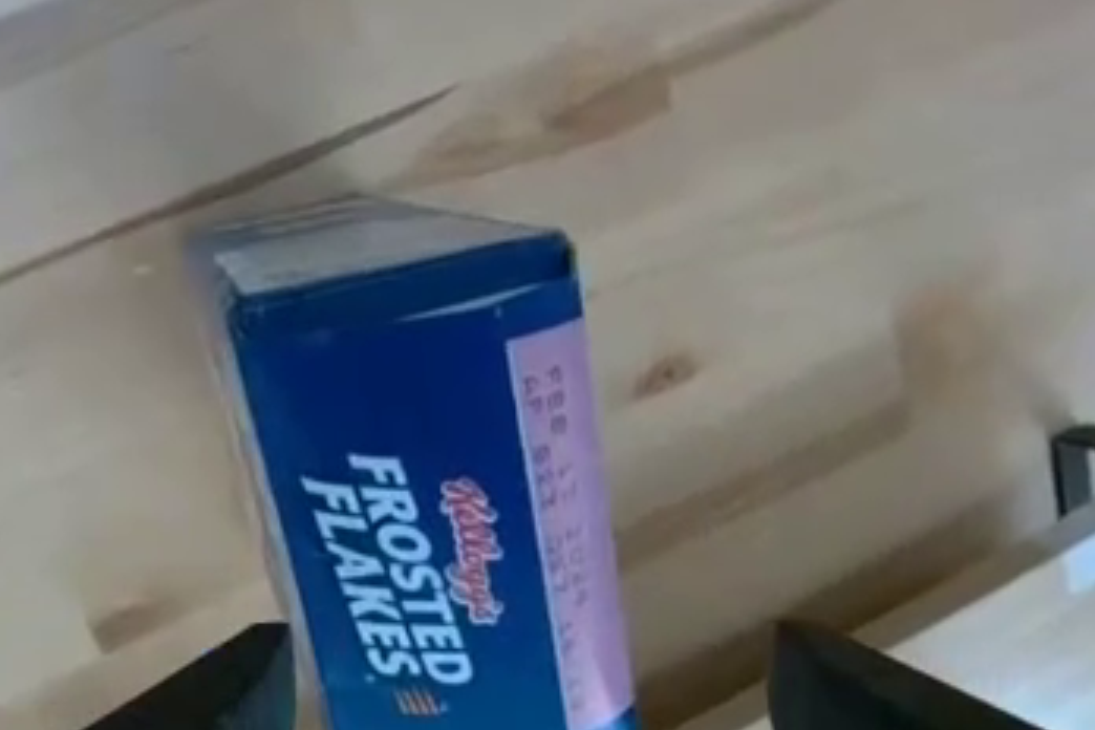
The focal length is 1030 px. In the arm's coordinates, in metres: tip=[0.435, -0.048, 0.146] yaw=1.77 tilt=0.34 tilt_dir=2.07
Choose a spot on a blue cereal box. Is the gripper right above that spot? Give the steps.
Blue cereal box: pixel (398, 306)
Going straight down, the gripper lands at: (497, 621)
Error right in the picture: about -0.012 m
Error up in the picture: about 0.038 m
Picture right, in the arm's axes = (cos(yaw), sin(yaw)) = (cos(1.77), sin(1.77)) = (-0.198, 0.980)
Picture up, in the arm's axes = (-sin(yaw), cos(yaw)) = (-0.980, -0.198)
Move = error right * picture right + error up * picture up = -0.012 * (-0.198, 0.980) + 0.038 * (-0.980, -0.198) = (-0.035, -0.019) m
Target = tip + move = (0.435, -0.048) + (-0.035, -0.019) = (0.400, -0.067) m
Length of the move = sqrt((-0.035)^2 + (-0.019)^2) = 0.040 m
Lined up (within 0.02 m)? 0.040 >= 0.02, so no
